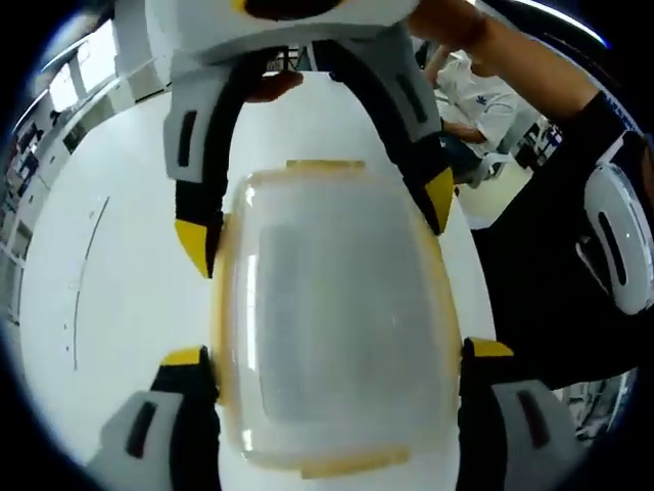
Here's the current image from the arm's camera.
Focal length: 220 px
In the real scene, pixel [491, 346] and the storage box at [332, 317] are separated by 13 centimeters, point to point.
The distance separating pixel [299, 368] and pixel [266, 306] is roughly 6 centimeters.
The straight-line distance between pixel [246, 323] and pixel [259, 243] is 8 centimeters.
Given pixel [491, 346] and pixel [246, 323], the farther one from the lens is pixel [246, 323].
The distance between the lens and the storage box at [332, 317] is 18 centimeters.
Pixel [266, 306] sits 18 centimeters from the camera.
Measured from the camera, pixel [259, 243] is 21 centimeters away.
